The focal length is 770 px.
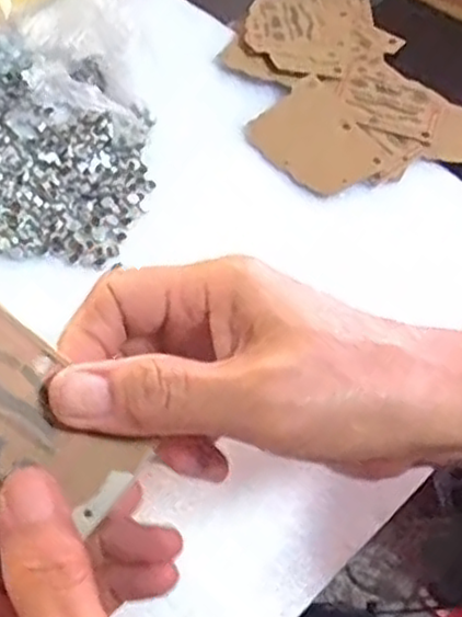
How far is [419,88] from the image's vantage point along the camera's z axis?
1.557 ft

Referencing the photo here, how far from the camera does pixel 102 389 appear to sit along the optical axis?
0.736 ft

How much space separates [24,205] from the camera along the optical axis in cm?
40.3

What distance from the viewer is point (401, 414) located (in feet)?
0.757

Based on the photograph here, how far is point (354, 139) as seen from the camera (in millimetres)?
446

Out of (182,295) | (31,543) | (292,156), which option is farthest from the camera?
(292,156)

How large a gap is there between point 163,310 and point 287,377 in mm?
50

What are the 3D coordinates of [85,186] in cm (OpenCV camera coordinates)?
(-7.9, -6.6, 41.8)

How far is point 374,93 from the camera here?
472 mm

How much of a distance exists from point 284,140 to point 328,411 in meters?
0.251

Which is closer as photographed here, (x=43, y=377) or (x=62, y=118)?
(x=43, y=377)

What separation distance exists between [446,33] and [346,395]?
0.412 metres

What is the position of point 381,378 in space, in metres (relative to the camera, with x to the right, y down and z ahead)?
(0.044, 0.021, 0.230)

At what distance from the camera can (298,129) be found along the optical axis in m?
0.445

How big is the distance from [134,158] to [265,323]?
9.00 inches

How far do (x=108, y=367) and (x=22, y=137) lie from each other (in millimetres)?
252

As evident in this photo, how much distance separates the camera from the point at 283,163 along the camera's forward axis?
1.443 feet

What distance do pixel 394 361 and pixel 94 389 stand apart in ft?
0.294

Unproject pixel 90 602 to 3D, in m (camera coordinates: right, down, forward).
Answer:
(-0.036, 0.075, 0.194)

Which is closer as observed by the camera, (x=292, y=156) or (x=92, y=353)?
(x=92, y=353)

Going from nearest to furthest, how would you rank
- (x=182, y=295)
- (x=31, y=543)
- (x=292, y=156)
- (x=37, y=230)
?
1. (x=31, y=543)
2. (x=182, y=295)
3. (x=37, y=230)
4. (x=292, y=156)

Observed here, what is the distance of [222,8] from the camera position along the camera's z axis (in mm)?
534
